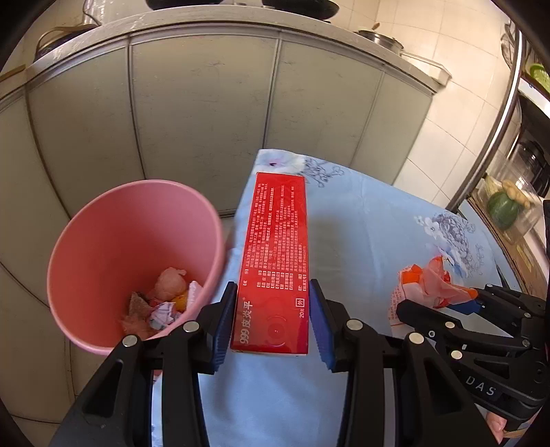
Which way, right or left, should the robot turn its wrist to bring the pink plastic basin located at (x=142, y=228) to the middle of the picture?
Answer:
left
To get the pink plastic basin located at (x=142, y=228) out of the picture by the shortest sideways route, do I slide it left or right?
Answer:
left
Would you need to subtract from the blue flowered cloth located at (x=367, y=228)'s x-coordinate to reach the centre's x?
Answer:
yes
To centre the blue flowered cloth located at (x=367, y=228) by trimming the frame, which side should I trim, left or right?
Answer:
left
